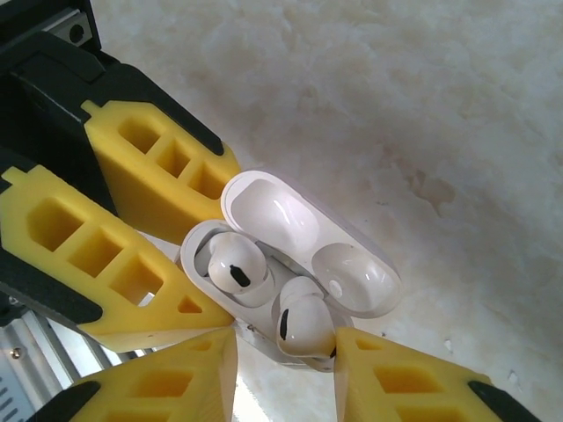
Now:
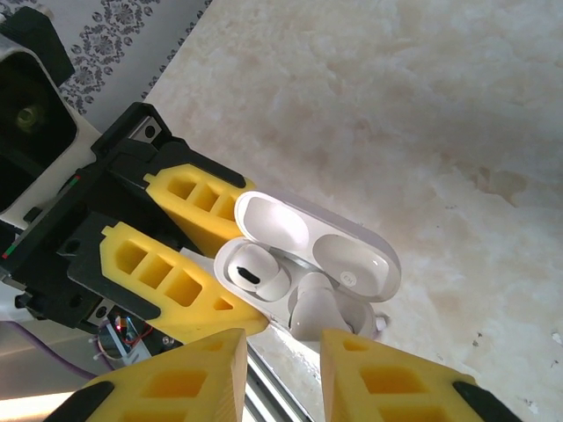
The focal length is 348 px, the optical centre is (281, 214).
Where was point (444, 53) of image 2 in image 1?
[408, 41]
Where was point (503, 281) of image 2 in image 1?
[415, 286]
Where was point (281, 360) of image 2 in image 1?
hidden
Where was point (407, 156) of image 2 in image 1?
[350, 140]
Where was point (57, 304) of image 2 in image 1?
moved
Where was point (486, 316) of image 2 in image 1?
[393, 317]
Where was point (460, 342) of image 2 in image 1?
hidden
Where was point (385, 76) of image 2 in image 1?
[345, 46]
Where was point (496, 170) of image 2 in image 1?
[431, 176]
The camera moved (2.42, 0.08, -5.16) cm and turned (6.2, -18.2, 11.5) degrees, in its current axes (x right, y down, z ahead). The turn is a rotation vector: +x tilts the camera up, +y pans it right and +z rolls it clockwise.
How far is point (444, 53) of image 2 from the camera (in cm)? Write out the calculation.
Match in image 1: (408, 41)
Lens distortion: small
Corrected for the turn = (408, 41) rotated by (-6.2, 18.2, -11.5) degrees = (501, 26)
Disparity in x = 501 - 444 = 57 px
Pixels from centre = 501 - 281 = 220 px
Depth = (focal length * move right - pixels from centre * move ahead) / disparity = (348 * 2.42 - 220 * (-5.16)) / 57 = (842.16 - (-1135.2)) / 57 = 1977.36 / 57 = 34.7 cm
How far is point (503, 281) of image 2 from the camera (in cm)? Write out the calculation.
Match in image 1: (415, 286)
Lens distortion: small
Corrected for the turn = (415, 286) rotated by (-6.2, 18.2, -11.5) degrees = (592, 298)
Disparity in x = 592 - 503 = 89 px
Pixels from centre = 592 - 281 = 311 px
Depth = (focal length * move right - pixels from centre * move ahead) / disparity = (348 * 2.42 - 311 * (-5.16)) / 89 = (842.16 - (-1604.76)) / 89 = 2446.92 / 89 = 27.5 cm
